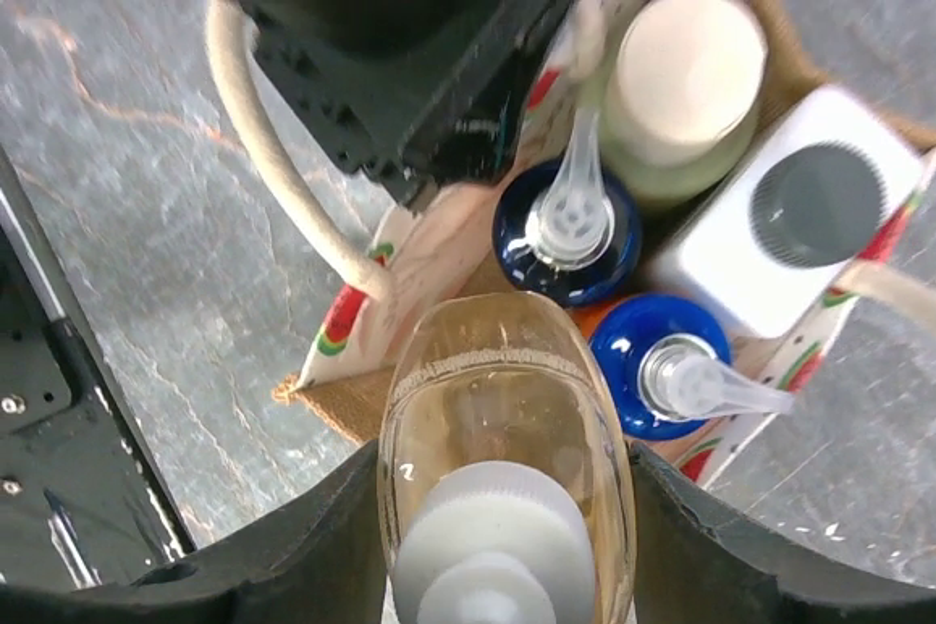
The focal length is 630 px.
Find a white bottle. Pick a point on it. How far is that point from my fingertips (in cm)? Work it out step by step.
Where the fingertips would meet: at (509, 461), depth ≈ 14.9 cm
White bottle: at (687, 63), depth ≈ 19.9 cm
Ahead = object depth - fingertip depth = 19.9 - 14.9 = 5.0 cm
Right of the fingertips ≈ 5.6 cm
Down from the fingertips ≈ -12.1 cm
Distance = √(ahead² + right² + down²) = √(5.0² + 5.6² + (-12.1)²) = 14.2 cm
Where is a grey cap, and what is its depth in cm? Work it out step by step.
Location: (817, 206)
Edges: (752, 206), (883, 206)
Size in the image = 883 - 752 = 131 px
Actual size ≈ 3.6 cm
Depth = focal length · actual size / size in the image = 630 · 3.6 / 131 = 17.3 cm
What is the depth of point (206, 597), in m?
0.061
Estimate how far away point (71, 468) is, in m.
0.389
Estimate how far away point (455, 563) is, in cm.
9.3
